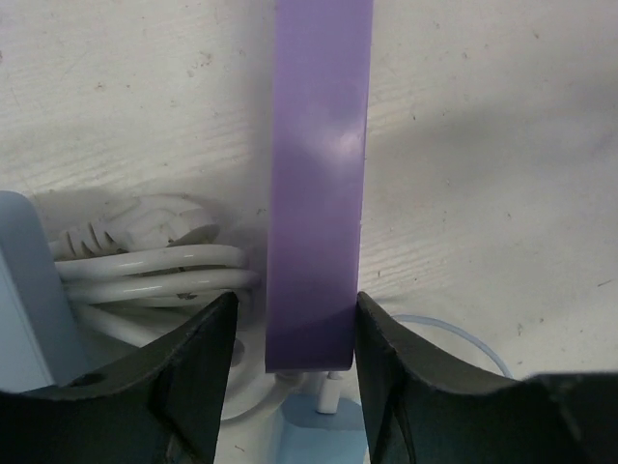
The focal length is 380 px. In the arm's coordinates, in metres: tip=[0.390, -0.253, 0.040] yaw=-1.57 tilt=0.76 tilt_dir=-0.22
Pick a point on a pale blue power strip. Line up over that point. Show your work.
Pale blue power strip: pixel (42, 353)
Where the gripper would land: (294, 297)
Error right in the image ≈ -0.075 m
Error up in the image ≈ -0.004 m
Image right, in the arm's axes = (cos(yaw), sin(yaw)) = (cos(-1.57), sin(-1.57)) = (0.001, -1.000)
Image up, in the arm's axes = (-sin(yaw), cos(yaw)) = (1.000, 0.001)
Move = error right * image right + error up * image up = -0.075 * (0.001, -1.000) + (-0.004) * (1.000, 0.001) = (-0.004, 0.075) m
Goal = tip + move = (0.390, -0.253) + (-0.004, 0.075) = (0.386, -0.178) m
Distance to move = sqrt((-0.004)^2 + 0.075^2) = 0.075 m
Lined up before moving (within 0.02 m)? 0.075 >= 0.02, so no
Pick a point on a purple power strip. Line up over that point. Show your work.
Purple power strip: pixel (323, 34)
Where the gripper would land: (294, 297)
Error right in the image ≈ 0.005 m
Error up in the image ≈ 0.091 m
Image right, in the arm's axes = (cos(yaw), sin(yaw)) = (cos(-1.57), sin(-1.57)) = (0.001, -1.000)
Image up, in the arm's axes = (-sin(yaw), cos(yaw)) = (1.000, 0.001)
Move = error right * image right + error up * image up = 0.005 * (0.001, -1.000) + 0.091 * (1.000, 0.001) = (0.091, -0.005) m
Goal = tip + move = (0.390, -0.253) + (0.091, -0.005) = (0.481, -0.258) m
Distance to move = sqrt(0.091^2 + (-0.005)^2) = 0.091 m
Lined up before moving (within 0.02 m)? 0.091 >= 0.02, so no
